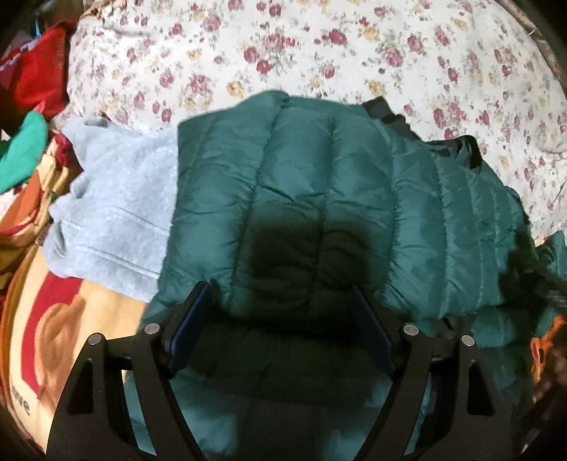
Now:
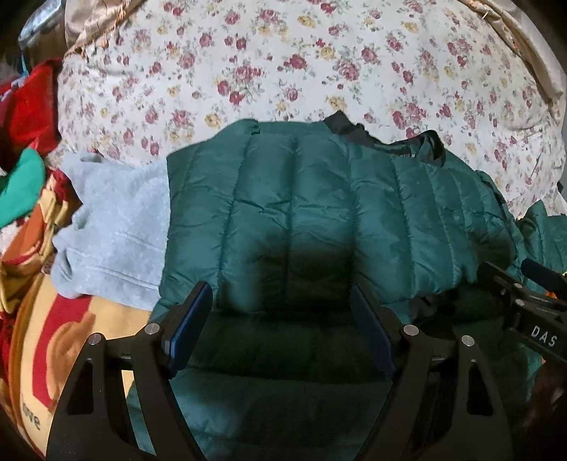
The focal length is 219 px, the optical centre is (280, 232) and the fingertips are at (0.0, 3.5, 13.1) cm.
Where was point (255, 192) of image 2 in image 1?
[283, 178]
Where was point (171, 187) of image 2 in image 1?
[180, 159]
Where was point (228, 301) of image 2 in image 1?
[240, 308]
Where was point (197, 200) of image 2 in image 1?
[210, 181]
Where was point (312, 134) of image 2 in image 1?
[352, 116]
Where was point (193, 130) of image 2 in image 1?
[211, 97]
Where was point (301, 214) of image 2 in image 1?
[335, 211]
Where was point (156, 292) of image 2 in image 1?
[153, 282]
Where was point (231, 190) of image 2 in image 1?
[254, 172]
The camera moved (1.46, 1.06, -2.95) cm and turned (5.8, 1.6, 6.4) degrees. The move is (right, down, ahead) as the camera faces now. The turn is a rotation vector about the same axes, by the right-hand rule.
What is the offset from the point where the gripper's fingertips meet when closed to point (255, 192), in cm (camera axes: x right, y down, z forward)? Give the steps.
In image 1: (283, 178)
Lens distortion: small
Corrected for the turn = (283, 178) rotated by (-5.8, -1.6, -6.4) degrees = (272, 201)
Shift in x = 272 - 255 = 17 px
Pixels from centre = 272 - 280 = -8 px
Depth = (focal length × move right - pixels from centre × move ahead) / shift = (219 × 1.46 - (-8) × (-2.95)) / 17 = (319.74 - 23.6) / 17 = 296.14 / 17 = 17.4 cm
Right of the camera = (x - centre x) × depth / focal length = (255 - 280) × 17.4 / 219 = -2.0 cm
Down from the camera = (y - centre y) × depth / focal length = (192 - 232) × 17.4 / 219 = -3.2 cm
From the fingertips = (right, down, depth) - fingertips = (-2.0, -3.2, 17.4) - (0.0, 3.5, 13.1) = (-2.0, -6.7, 4.3) cm
Would the fingertips close on that exact spot? no
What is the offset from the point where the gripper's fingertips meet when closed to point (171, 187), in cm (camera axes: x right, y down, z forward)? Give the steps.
In image 1: (180, 159)
Lens distortion: too large to triangulate
Depth by eye ≈ 18.5 cm
Right of the camera ≈ -10.3 cm
Down from the camera ≈ -4.3 cm
From the fingertips = (right, down, depth) - fingertips = (-10.3, -4.3, 18.5) - (0.0, 3.5, 13.1) = (-10.3, -7.8, 5.4) cm
Would the fingertips close on that exact spot? no
